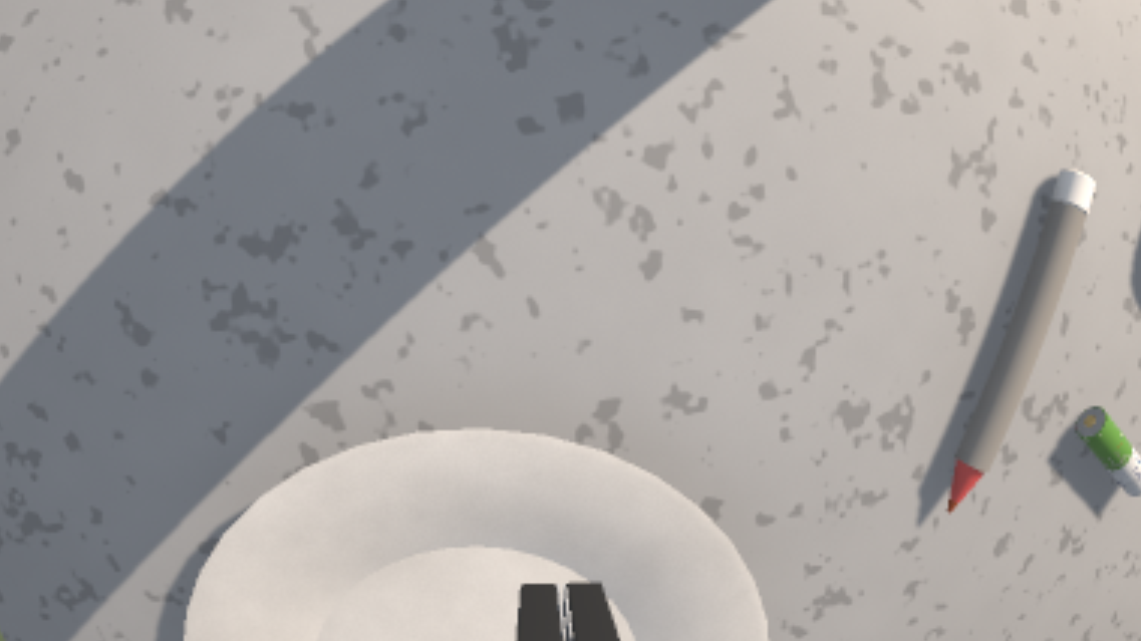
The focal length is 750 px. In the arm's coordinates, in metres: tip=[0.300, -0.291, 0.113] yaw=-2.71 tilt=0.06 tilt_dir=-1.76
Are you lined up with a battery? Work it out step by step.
Battery: pixel (1115, 449)
Spot straight below the gripper: (542, 501)
Gap right in the image ≈ 0.220 m
Gap up in the image ≈ 0.002 m
Image right, in the arm's axes = (cos(yaw), sin(yaw)) = (cos(-2.71), sin(-2.71)) = (-0.908, -0.418)
Image up, in the arm's axes = (-sin(yaw), cos(yaw)) = (0.418, -0.908)
Move = gap right × image right + gap up × image up = 0.220 × (-0.908, -0.418) + 0.002 × (0.418, -0.908) = (-0.199, -0.094) m
Goal = tip + move = (0.300, -0.291) + (-0.199, -0.094) = (0.101, -0.385) m
Distance to move = √((-0.199)² + (-0.094)²) = 0.220 m
Lined up (within 0.02 m)? 0.220 ≥ 0.02, so no
